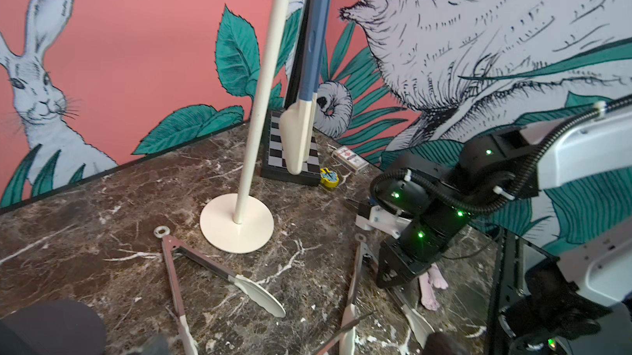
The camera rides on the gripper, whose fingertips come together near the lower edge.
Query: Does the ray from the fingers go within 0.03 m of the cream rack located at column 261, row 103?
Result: no
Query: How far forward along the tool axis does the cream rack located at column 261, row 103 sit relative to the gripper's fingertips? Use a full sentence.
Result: The remaining forward travel before the fingers are even with the cream rack located at column 261, row 103 is 0.304 m.
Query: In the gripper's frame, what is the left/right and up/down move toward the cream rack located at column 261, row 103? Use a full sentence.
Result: Aligning the claw with the cream rack located at column 261, row 103 in the gripper's frame takes 0.041 m to the left and 0.034 m up.
